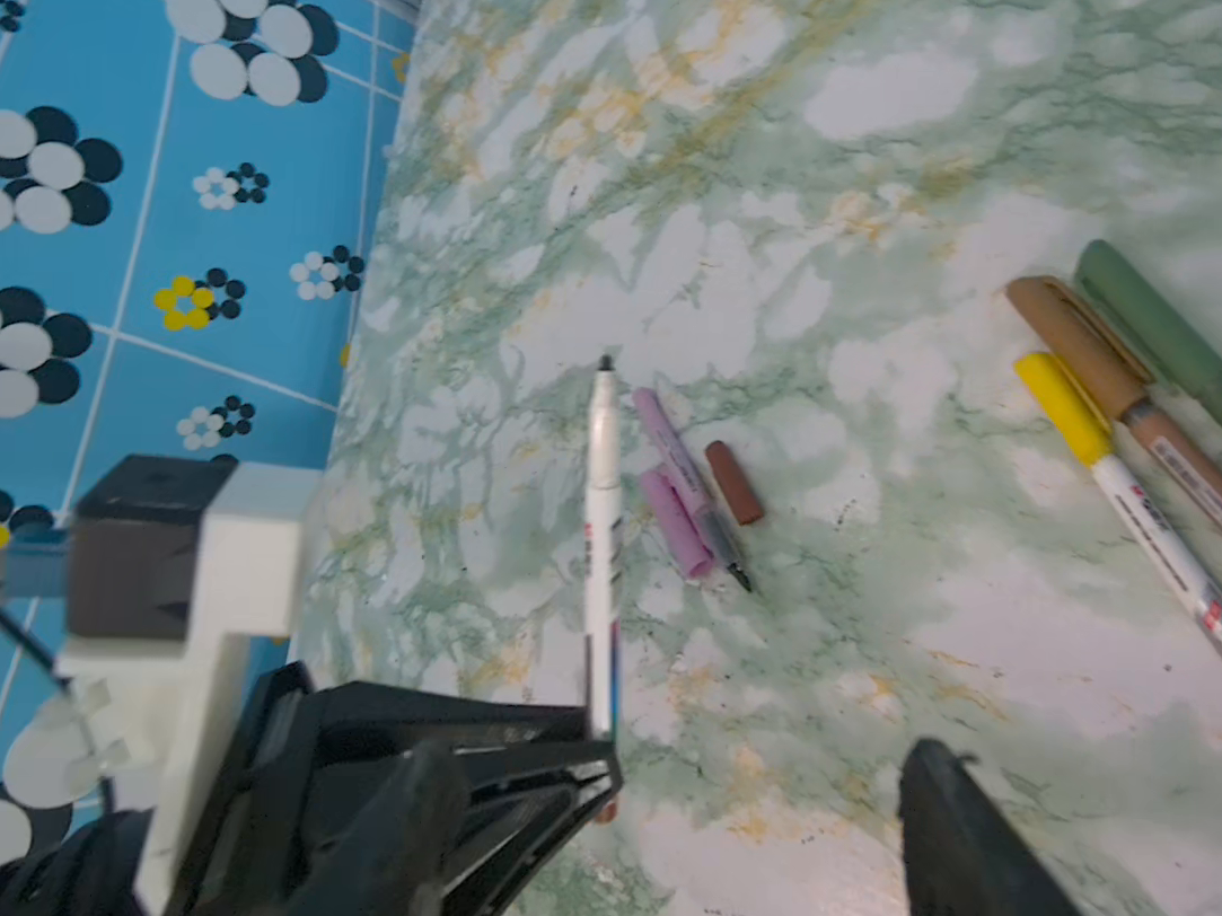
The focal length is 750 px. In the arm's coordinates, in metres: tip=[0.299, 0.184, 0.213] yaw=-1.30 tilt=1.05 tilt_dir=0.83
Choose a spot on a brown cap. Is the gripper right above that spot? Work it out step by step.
Brown cap: pixel (1111, 372)
Going straight down, the gripper lands at: (1109, 702)
Error right in the picture ≈ 0.023 m
Error up in the picture ≈ 0.092 m
Picture right, in the arm's axes = (cos(yaw), sin(yaw)) = (cos(-1.30), sin(-1.30)) = (0.267, -0.964)
Picture up, in the arm's axes = (-sin(yaw), cos(yaw)) = (0.964, 0.267)
Move = error right × picture right + error up × picture up = 0.023 × (0.267, -0.964) + 0.092 × (0.964, 0.267) = (0.095, 0.002) m
Goal = tip + move = (0.299, 0.184) + (0.095, 0.002) = (0.394, 0.186) m
Distance to move = √(0.095² + 0.002²) = 0.095 m
Lined up (within 0.02 m)? 0.095 ≥ 0.02, so no
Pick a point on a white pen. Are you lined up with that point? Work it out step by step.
White pen: pixel (607, 668)
Going straight down, the gripper lands at: (1109, 702)
Error right in the picture ≈ -0.101 m
Error up in the picture ≈ 0.010 m
Picture right, in the arm's axes = (cos(yaw), sin(yaw)) = (cos(-1.30), sin(-1.30)) = (0.267, -0.964)
Picture up, in the arm's axes = (-sin(yaw), cos(yaw)) = (0.964, 0.267)
Move = error right × picture right + error up × picture up = -0.101 × (0.267, -0.964) + 0.010 × (0.964, 0.267) = (-0.017, 0.100) m
Goal = tip + move = (0.299, 0.184) + (-0.017, 0.100) = (0.282, 0.284) m
Distance to move = √((-0.017)² + 0.100²) = 0.101 m
Lined up (within 0.02 m)? 0.101 ≥ 0.02, so no
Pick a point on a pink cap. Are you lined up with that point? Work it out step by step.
Pink cap: pixel (691, 551)
Going straight down, the gripper lands at: (1109, 702)
Error right in the picture ≈ -0.165 m
Error up in the picture ≈ 0.056 m
Picture right, in the arm's axes = (cos(yaw), sin(yaw)) = (cos(-1.30), sin(-1.30)) = (0.267, -0.964)
Picture up, in the arm's axes = (-sin(yaw), cos(yaw)) = (0.964, 0.267)
Move = error right × picture right + error up × picture up = -0.165 × (0.267, -0.964) + 0.056 × (0.964, 0.267) = (0.010, 0.174) m
Goal = tip + move = (0.299, 0.184) + (0.010, 0.174) = (0.309, 0.358) m
Distance to move = √(0.010² + 0.174²) = 0.174 m
Lined up (within 0.02 m)? 0.174 ≥ 0.02, so no
